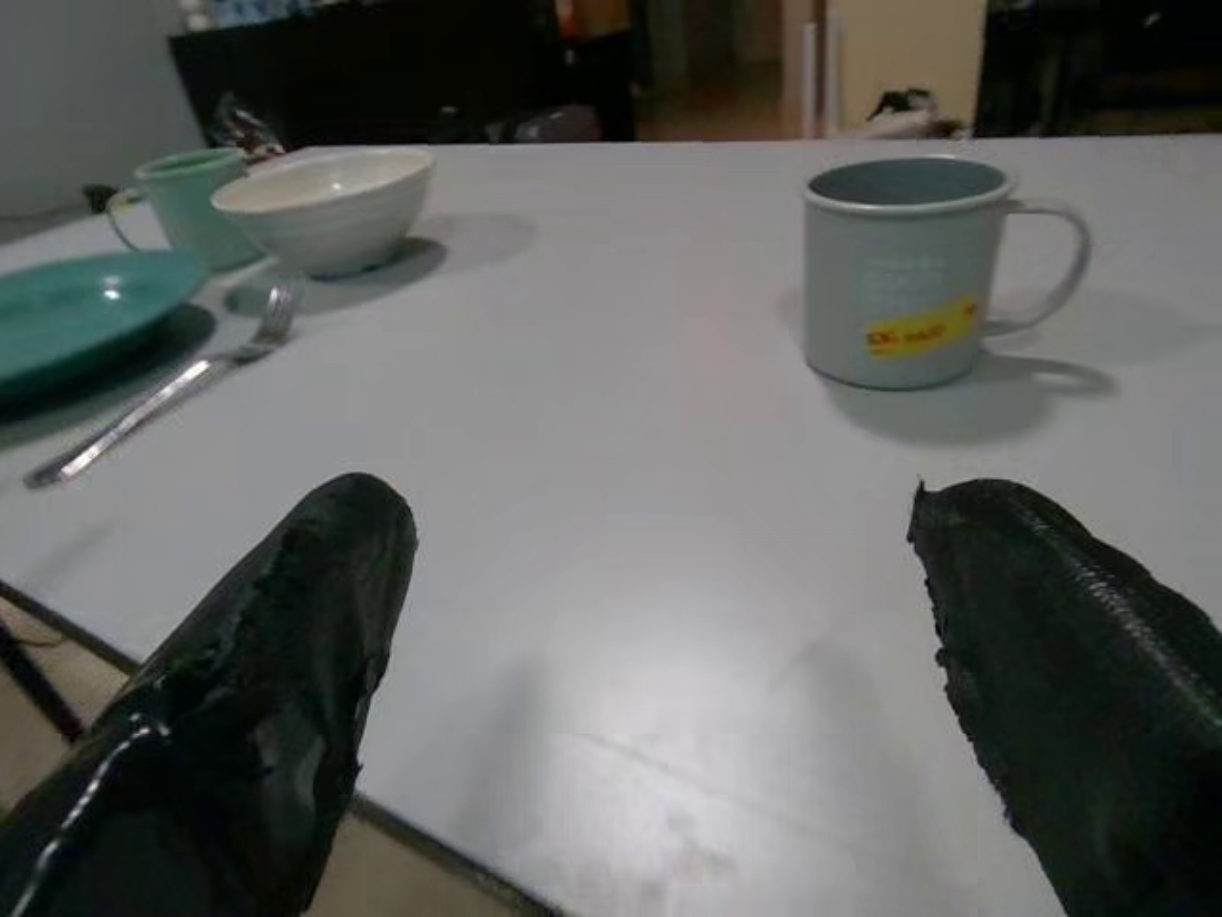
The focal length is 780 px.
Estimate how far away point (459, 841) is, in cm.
18.2
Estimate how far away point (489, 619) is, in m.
0.242
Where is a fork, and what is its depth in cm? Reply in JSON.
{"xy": [205, 371], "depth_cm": 42.8}
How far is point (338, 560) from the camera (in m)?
0.078
